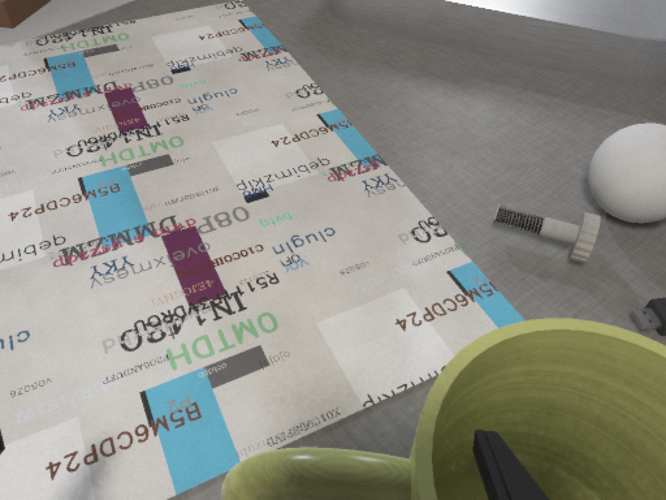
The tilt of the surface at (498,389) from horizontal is 89 deg.
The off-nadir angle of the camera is 43 deg.
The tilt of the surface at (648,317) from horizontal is 3 deg.
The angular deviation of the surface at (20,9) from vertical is 0 deg.
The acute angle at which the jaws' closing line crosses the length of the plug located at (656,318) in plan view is 10 deg.
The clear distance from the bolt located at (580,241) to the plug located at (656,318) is 2.4 cm.
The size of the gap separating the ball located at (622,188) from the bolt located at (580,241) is 1.0 cm.
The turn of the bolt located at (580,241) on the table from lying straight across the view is 22 deg.
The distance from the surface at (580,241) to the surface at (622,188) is 2.9 cm.
